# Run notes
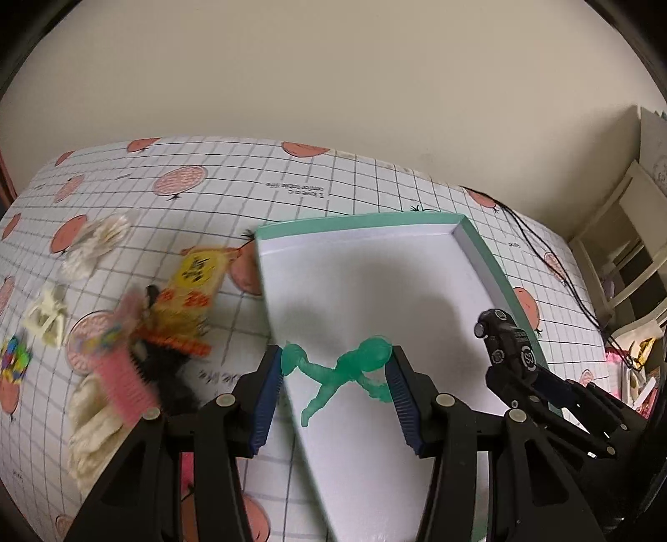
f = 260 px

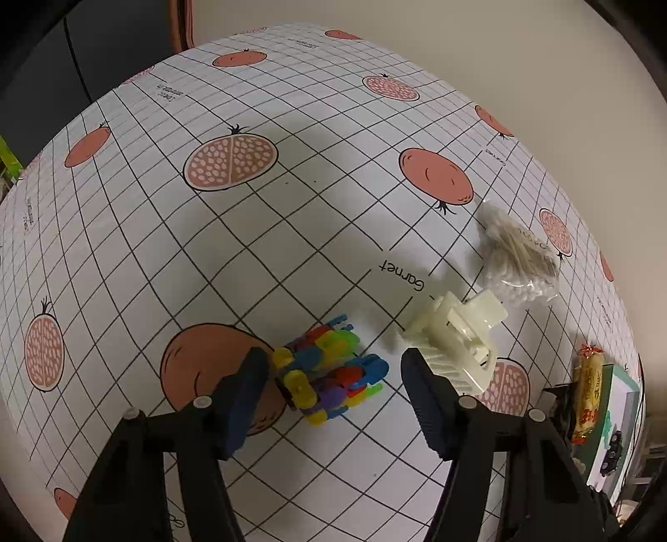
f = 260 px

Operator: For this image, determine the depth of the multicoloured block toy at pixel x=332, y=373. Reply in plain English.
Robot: I'd say 9.5 centimeters.
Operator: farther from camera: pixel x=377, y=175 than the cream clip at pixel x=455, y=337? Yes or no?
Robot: Yes.
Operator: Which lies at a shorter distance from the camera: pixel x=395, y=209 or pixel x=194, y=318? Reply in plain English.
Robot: Pixel x=194, y=318 is nearer the lens.
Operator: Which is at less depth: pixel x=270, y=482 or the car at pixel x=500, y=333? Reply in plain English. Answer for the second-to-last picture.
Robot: That's pixel x=270, y=482.
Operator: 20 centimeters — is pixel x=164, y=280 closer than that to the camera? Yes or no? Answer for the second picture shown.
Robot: Yes.
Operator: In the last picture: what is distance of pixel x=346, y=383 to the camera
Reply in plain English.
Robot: Roughly 9.3 centimeters.
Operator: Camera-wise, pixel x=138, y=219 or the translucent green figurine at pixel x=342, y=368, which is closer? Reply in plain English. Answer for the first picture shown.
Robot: The closer one is the translucent green figurine at pixel x=342, y=368.
